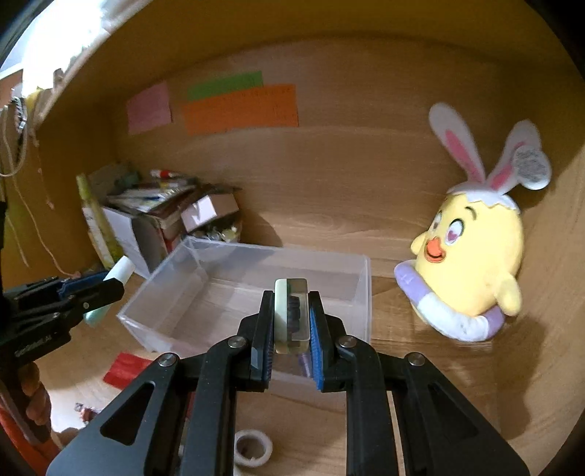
the point at 373,406 distance to camera = 4.7 centimetres
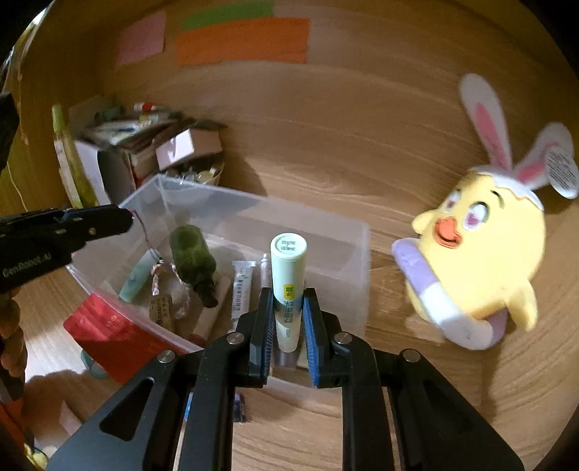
the point at 204,136 distance to camera = 27.0 centimetres
